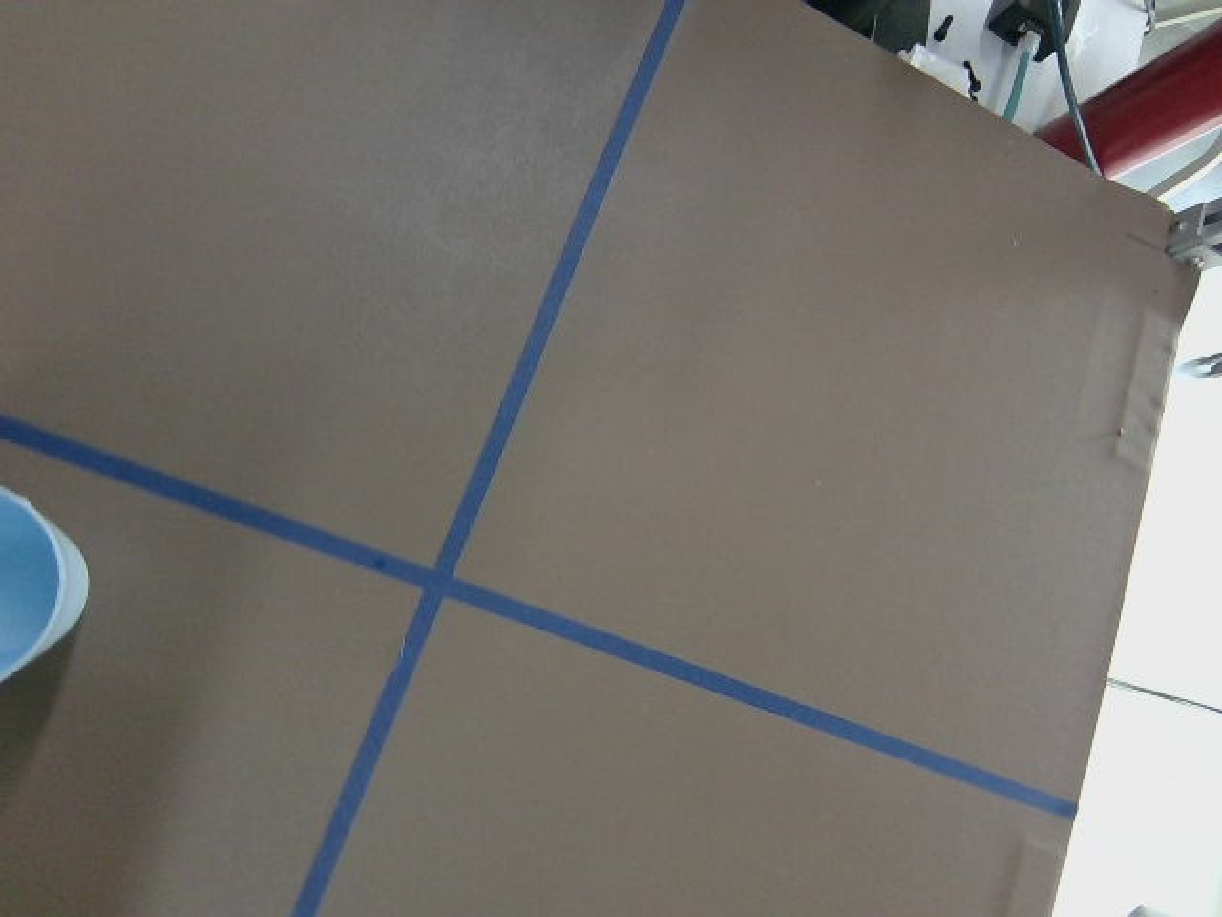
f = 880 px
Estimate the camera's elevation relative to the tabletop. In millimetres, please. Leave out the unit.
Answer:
442
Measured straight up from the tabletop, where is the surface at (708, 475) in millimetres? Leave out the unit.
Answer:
0
